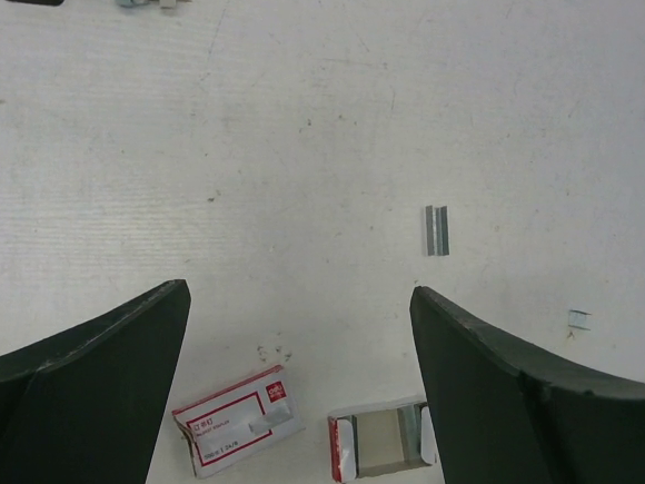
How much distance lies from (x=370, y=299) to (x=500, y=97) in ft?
0.655

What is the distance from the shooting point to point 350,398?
280 mm

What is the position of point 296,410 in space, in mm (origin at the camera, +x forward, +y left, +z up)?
(257, 15, -99)

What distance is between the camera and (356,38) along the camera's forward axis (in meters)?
0.316

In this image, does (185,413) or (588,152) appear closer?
(185,413)

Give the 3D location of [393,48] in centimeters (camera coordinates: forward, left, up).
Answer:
(32.5, -5.2, 14.4)

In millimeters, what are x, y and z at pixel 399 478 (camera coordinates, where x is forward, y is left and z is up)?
(285, -51, -155)

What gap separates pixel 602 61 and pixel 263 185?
33.9 centimetres

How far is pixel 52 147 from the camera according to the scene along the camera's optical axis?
0.242 m

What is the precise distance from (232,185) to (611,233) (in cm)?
32.0

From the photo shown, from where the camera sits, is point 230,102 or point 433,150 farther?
point 433,150

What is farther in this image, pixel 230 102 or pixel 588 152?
pixel 588 152

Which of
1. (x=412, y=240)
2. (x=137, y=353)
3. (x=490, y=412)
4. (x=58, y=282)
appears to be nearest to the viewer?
(x=490, y=412)

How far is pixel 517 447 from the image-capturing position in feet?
0.232

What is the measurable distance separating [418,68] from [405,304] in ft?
0.579

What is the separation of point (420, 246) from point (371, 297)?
0.173ft

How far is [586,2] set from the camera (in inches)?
15.78

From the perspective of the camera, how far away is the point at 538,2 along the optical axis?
15.00 inches

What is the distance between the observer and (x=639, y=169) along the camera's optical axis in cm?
39.6

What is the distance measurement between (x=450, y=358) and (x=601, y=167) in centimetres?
35.9

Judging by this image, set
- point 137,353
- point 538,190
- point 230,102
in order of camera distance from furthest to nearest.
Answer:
point 538,190
point 230,102
point 137,353

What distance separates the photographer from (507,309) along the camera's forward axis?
32.9cm

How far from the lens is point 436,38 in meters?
0.339
